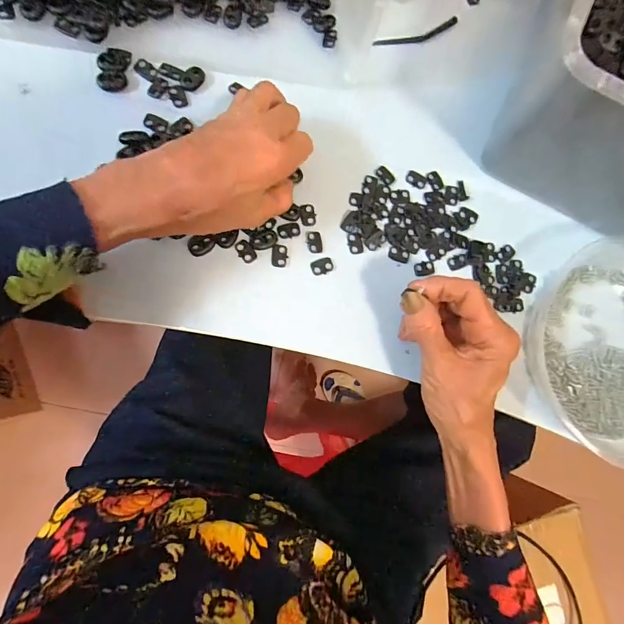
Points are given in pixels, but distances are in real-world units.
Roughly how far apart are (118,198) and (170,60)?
0.530ft

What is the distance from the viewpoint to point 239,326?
1.014 ft

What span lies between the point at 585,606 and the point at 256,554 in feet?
1.877

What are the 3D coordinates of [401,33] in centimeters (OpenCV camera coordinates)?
(8.3, -25.6, 34.7)

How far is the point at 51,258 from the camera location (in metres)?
0.215

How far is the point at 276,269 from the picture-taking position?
1.024 feet

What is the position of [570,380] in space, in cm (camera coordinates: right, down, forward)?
(22.1, 5.8, 32.2)

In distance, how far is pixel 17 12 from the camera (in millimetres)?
284

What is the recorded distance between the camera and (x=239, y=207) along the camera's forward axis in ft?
0.840

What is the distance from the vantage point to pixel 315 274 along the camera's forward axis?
31.6 centimetres

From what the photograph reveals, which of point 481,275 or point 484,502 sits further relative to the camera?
point 481,275

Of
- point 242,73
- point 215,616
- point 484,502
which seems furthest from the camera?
point 242,73

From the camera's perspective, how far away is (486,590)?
10.89 inches

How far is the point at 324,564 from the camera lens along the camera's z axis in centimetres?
33.8

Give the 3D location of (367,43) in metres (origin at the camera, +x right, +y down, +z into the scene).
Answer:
(0.050, -0.242, 0.340)

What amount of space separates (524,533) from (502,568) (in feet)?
1.298

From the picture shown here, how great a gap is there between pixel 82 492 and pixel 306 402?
42.5 centimetres

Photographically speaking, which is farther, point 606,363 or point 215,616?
point 606,363

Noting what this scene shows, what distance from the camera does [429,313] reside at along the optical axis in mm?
264

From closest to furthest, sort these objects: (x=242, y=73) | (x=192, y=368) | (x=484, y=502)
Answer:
1. (x=484, y=502)
2. (x=242, y=73)
3. (x=192, y=368)

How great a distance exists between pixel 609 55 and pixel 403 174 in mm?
167

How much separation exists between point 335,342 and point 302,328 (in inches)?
1.16

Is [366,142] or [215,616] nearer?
[215,616]
